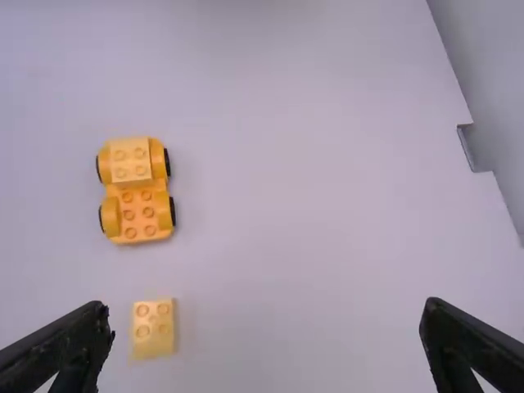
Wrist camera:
Question: How far the fingers are from the pale-topped yellow studded block seen at column 153, row 329?
Answer: 19.4cm

